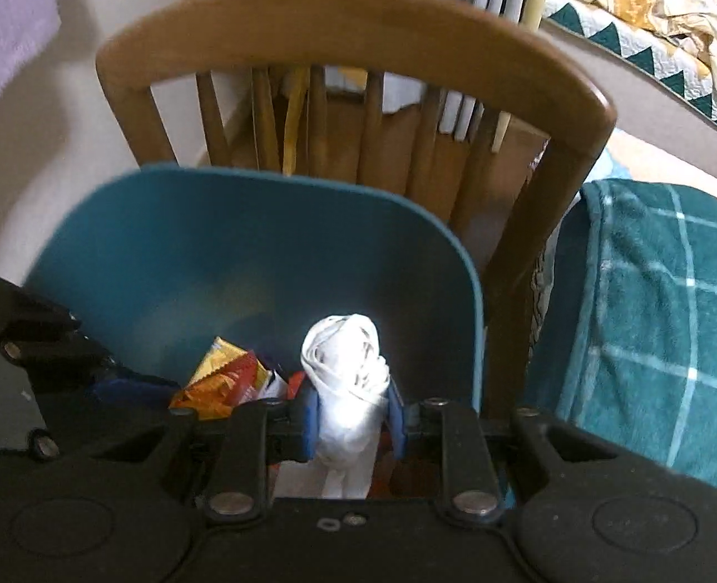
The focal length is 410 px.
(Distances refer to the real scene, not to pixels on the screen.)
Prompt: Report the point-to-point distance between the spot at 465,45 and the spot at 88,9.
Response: They're about 69.0 cm apart.

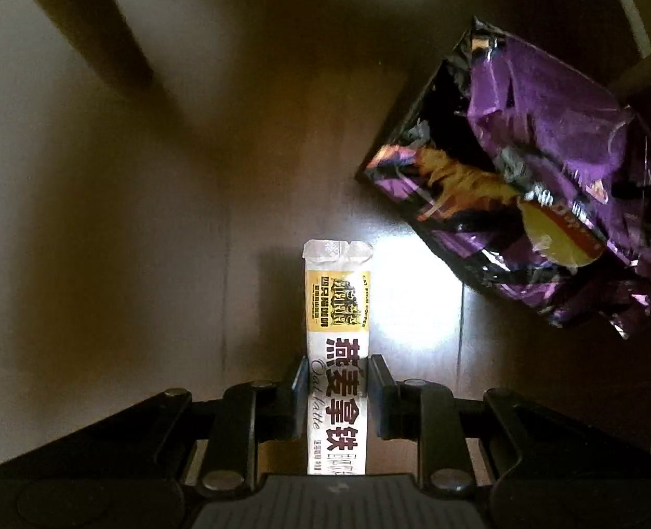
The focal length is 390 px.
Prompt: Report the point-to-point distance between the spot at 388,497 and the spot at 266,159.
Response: They're about 19.4 cm apart.

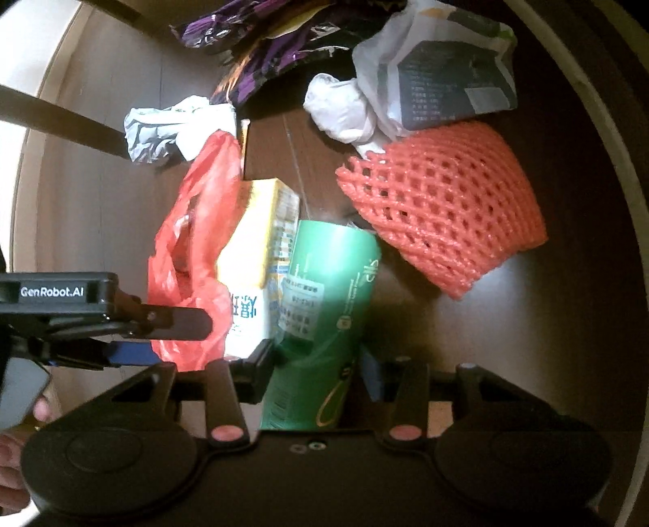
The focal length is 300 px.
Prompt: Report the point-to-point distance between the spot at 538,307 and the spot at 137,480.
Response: They're about 20.1 cm apart.

